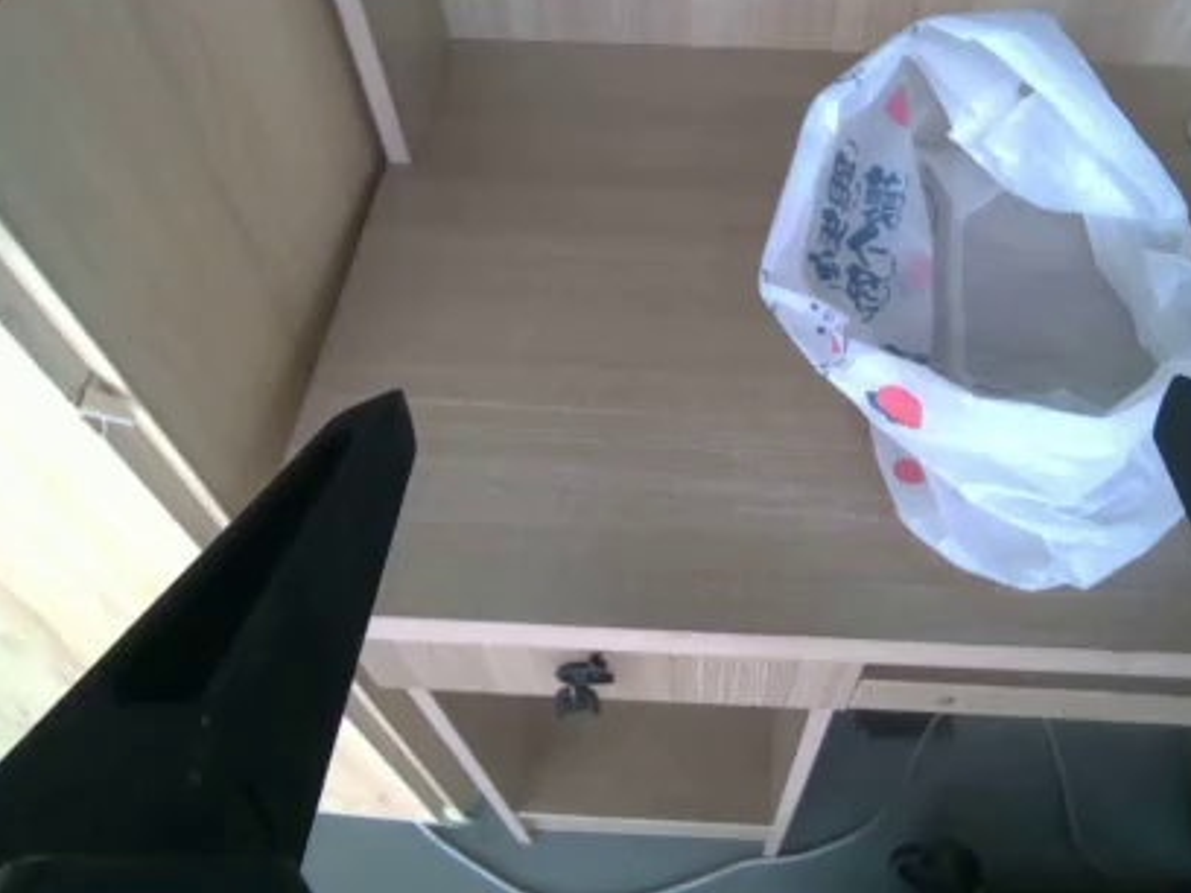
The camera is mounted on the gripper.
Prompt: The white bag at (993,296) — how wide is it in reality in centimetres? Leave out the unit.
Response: 27.2

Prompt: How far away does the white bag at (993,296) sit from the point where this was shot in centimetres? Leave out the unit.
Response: 58.8

